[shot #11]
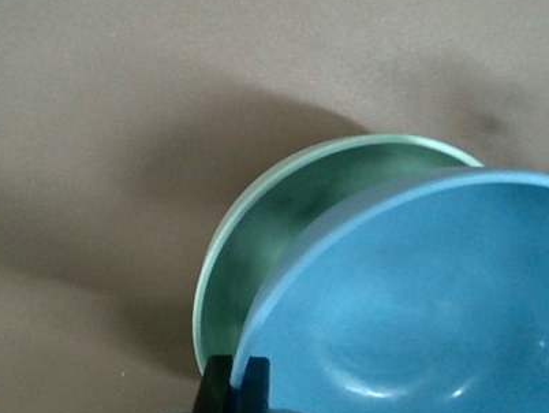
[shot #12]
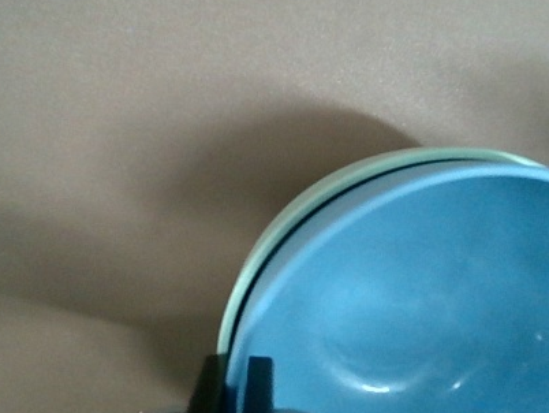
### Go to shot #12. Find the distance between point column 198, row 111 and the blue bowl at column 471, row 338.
approximately 13.0 cm

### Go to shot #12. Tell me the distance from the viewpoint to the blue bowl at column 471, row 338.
approximately 19.8 cm

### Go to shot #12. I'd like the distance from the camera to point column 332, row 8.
approximately 17.9 cm

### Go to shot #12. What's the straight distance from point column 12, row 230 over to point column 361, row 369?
approximately 13.5 cm

